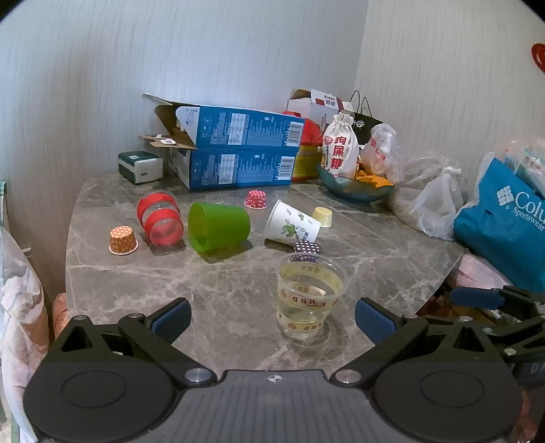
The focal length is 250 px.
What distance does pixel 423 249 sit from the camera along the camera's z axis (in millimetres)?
503

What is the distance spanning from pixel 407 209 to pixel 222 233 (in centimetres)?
50.3

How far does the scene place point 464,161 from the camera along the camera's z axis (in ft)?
2.361

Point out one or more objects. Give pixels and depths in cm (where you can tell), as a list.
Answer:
- blue bag [504, 218]
- red-banded clear cup [160, 218]
- white pouch [340, 149]: 62.7 cm
- marble table [221, 290]: 30.9 cm
- green cup [218, 227]: 34.8 cm

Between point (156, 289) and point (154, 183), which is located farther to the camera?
point (154, 183)

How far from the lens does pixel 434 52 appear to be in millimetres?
652

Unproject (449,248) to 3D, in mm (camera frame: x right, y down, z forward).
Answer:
(451, 17, 538)

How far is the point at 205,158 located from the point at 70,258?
0.368 meters

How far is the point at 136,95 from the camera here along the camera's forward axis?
56.3 cm

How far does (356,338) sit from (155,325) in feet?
0.799

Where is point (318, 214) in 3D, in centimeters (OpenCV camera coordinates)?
(9.3, -5.7, 51.2)

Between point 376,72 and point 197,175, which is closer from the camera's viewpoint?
point 197,175

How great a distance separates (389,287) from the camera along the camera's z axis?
36.6 centimetres

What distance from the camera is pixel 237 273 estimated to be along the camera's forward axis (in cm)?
34.5

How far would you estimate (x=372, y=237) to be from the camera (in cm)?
51.1

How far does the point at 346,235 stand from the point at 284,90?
0.664 meters

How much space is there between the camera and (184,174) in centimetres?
58.4

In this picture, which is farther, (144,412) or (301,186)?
(301,186)
